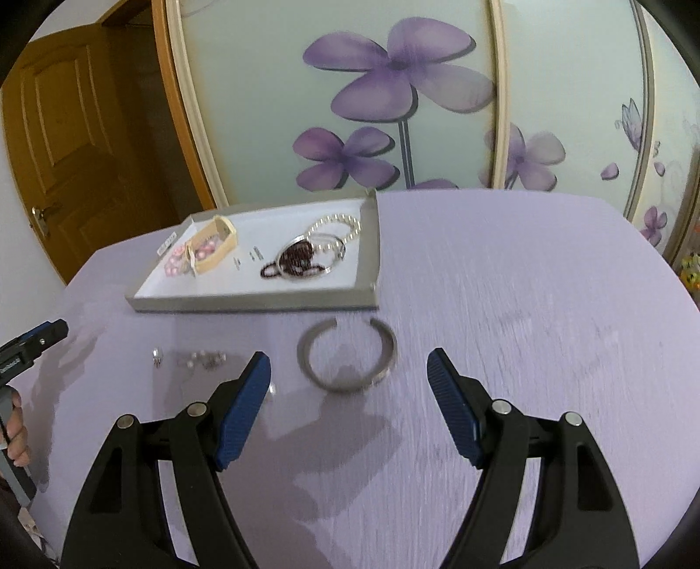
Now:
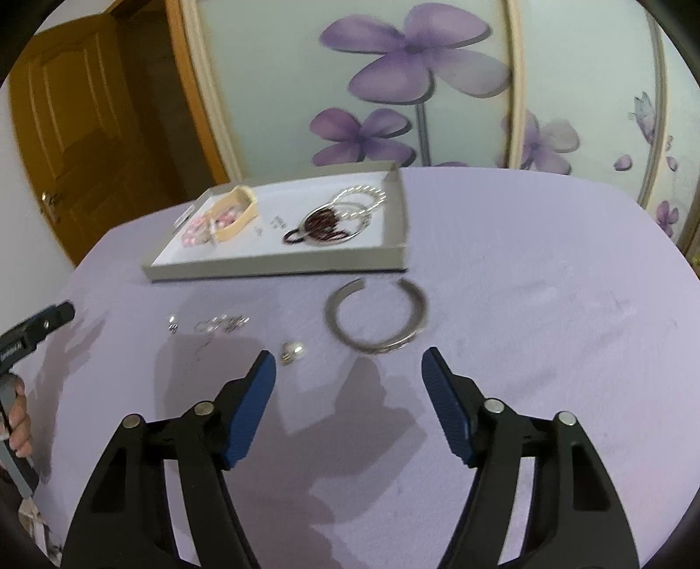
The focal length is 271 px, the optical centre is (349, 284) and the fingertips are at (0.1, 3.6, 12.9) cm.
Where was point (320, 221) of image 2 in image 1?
[297, 254]
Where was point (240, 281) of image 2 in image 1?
[218, 316]
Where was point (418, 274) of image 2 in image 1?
[391, 310]
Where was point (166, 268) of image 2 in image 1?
[148, 300]
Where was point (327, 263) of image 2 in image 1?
[301, 300]
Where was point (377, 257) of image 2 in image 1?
[350, 293]
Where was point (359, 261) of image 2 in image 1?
[332, 298]
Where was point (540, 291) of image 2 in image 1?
[518, 323]
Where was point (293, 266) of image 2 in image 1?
[268, 302]
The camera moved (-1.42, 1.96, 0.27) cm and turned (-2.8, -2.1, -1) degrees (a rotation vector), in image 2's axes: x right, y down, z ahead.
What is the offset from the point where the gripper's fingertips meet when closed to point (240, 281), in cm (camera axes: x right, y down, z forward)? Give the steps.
Match in image 1: (218, 316)
Lens distortion: too large to triangulate
Depth by eye ~ 23.6 cm
Right of the camera ~ -10.1 cm
Down from the camera ~ -0.3 cm
From the fingertips = (right, down, depth) - fingertips = (-10.1, -0.3, 23.6) - (0.1, 3.6, 12.9) = (-10.2, -3.9, 10.7) cm
Between the fingers? no
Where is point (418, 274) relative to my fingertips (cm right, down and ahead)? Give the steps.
Match in image 1: (391, 310)
Lens distortion: small
Corrected for the turn = (391, 310) rotated by (2.8, 2.1, 1) degrees = (401, 298)
Shift in y = 298 - 274 = 24 px
Pixels from centre = 298 - 284 = 14 px
Depth = (focal length * move down - pixels from centre * move ahead) / shift = (271 * 1.96 - 14 * 0.27) / 24 = (531.16 - 3.78) / 24 = 527.38 / 24 = 22.0 cm
Right of the camera ~ 5.8 cm
Down from the camera ~ -0.9 cm
From the fingertips = (right, down, depth) - fingertips = (5.8, -0.9, 22.0) - (0.1, 3.6, 12.9) = (5.7, -4.5, 9.1) cm
Between the fingers? no
